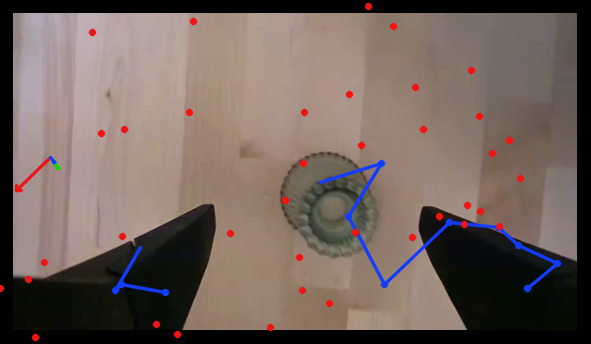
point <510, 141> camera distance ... 22.1cm
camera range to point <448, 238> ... 8.9cm
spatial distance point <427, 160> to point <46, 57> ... 32.0cm
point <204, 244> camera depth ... 9.6cm
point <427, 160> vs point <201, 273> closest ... Point <201, 273>
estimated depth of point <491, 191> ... 22.2cm
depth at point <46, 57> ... 23.4cm
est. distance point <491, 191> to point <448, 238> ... 17.0cm
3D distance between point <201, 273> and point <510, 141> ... 24.3cm
